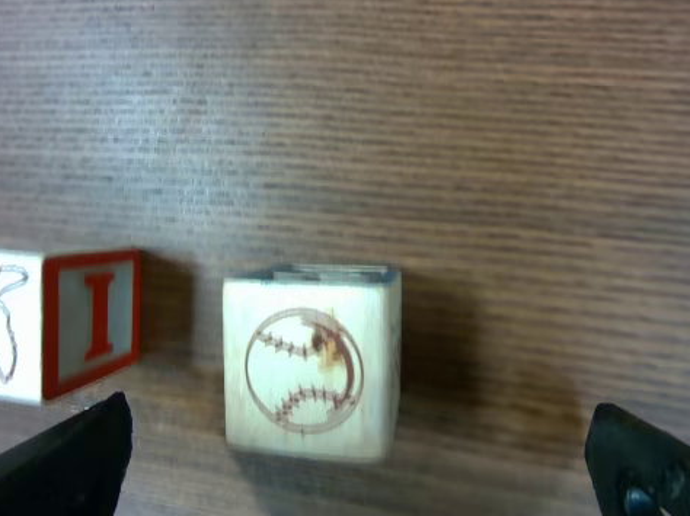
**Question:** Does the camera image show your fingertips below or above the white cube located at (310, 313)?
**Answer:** below

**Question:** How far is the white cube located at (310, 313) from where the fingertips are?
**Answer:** 3.1 cm

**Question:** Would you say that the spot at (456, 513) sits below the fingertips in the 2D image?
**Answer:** yes

